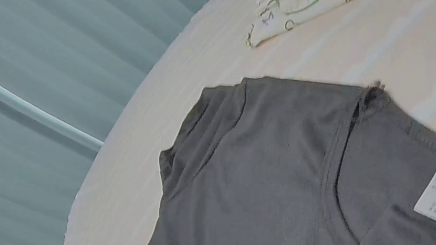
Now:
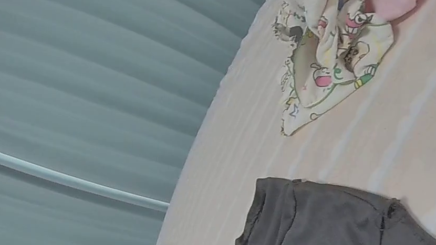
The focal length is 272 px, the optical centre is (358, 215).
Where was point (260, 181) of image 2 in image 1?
[207, 90]
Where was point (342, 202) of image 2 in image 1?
[305, 95]
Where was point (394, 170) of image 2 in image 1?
[379, 63]
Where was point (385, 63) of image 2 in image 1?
out of view
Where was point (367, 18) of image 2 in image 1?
out of view
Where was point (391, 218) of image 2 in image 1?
[368, 108]
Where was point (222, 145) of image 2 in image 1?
[176, 72]
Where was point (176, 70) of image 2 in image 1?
[150, 0]
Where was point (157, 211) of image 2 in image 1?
[92, 150]
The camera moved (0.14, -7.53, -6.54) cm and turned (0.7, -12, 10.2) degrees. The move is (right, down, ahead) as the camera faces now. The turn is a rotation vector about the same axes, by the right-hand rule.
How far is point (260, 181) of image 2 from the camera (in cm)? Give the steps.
Match in image 1: (207, 90)
Lens distortion: too large to triangulate
Depth ≈ 40.7 cm
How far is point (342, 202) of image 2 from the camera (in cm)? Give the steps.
Match in image 1: (305, 95)
Lens distortion: too large to triangulate
Depth ≈ 27.8 cm
